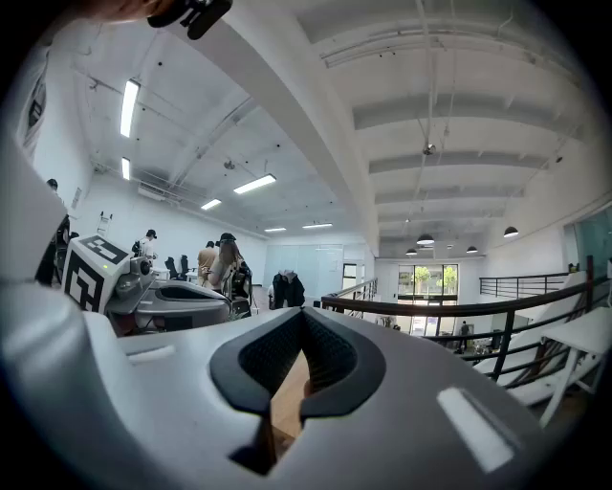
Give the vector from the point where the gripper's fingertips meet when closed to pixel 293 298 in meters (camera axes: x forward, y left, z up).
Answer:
(2.224, 0.213, -0.933)

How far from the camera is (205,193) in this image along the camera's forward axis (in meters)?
4.643

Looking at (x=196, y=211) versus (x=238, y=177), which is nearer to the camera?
(x=238, y=177)

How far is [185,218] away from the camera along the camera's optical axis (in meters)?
4.443

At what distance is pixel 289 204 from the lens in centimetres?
539.9

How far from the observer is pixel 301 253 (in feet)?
20.364

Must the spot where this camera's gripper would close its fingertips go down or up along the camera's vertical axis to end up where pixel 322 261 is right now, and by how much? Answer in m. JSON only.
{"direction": "down", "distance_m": 0.854}

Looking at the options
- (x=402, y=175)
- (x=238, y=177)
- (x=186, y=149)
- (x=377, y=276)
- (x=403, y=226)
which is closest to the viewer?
(x=186, y=149)

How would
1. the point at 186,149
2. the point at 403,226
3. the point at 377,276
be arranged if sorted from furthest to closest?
the point at 377,276 → the point at 403,226 → the point at 186,149

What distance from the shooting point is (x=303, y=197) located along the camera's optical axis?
4.846 meters

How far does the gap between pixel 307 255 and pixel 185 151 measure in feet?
17.586

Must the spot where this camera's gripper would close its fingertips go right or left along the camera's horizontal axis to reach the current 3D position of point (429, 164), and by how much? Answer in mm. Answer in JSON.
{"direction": "right", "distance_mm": 2731}

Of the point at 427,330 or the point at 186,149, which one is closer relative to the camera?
the point at 186,149

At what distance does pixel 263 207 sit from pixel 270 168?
2.493m

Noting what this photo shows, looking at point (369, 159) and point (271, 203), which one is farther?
point (271, 203)

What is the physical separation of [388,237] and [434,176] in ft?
13.942

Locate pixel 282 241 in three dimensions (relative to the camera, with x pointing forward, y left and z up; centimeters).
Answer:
(653.7, 107.9, -8.2)

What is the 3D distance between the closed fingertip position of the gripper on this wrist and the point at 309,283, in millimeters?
5984

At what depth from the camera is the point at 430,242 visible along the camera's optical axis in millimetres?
3176

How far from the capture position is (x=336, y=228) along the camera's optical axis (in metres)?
5.984

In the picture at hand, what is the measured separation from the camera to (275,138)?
97.78 inches

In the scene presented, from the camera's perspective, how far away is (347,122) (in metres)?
1.761

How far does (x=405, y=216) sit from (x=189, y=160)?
23.092 feet

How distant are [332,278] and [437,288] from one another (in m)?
4.960

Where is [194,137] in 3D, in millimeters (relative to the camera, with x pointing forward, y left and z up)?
(2038, 2182, 2008)

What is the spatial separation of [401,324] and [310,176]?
27.488ft

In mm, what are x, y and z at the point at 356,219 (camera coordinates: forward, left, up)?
(2393, -863, 348)
